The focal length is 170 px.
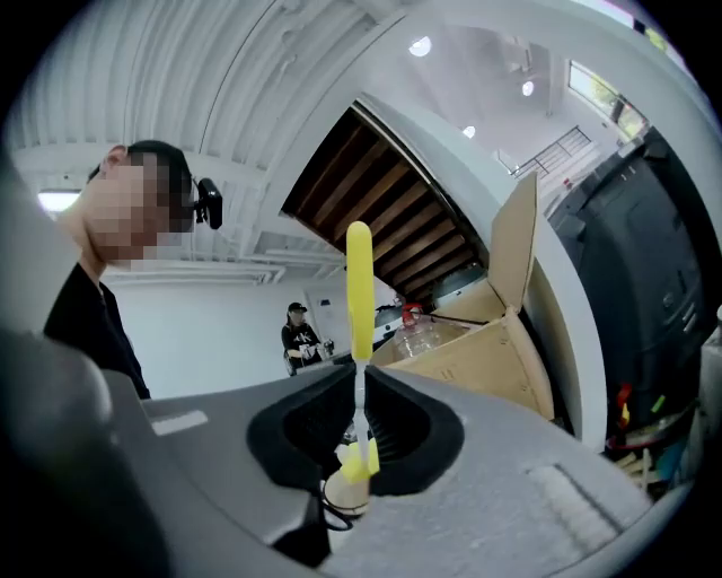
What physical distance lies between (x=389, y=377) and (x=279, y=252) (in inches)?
97.07

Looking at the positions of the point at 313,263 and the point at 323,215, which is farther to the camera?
the point at 313,263

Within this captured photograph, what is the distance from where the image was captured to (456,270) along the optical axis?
7.034ft

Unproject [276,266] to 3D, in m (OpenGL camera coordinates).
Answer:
(-1.261, 0.240, -2.374)

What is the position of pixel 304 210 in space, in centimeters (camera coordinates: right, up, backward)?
(-64.1, 81.1, -175.9)

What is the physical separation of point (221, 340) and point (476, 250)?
3.477 m

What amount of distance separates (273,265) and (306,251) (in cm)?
53.9

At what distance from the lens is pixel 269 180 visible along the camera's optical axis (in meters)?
1.237

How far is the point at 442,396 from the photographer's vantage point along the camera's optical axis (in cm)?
6.4

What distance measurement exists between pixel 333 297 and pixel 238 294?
1725mm

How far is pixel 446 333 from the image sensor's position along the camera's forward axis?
70.6cm

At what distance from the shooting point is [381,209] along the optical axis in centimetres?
176.0

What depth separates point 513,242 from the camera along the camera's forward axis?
0.299 metres

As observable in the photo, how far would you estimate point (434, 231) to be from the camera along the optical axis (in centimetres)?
186.8

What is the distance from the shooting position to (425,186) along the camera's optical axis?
1452mm

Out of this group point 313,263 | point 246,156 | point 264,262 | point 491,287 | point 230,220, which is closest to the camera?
point 491,287

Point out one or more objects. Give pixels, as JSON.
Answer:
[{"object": "brush handle", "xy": [358, 295]}]

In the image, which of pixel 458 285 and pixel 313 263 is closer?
pixel 458 285
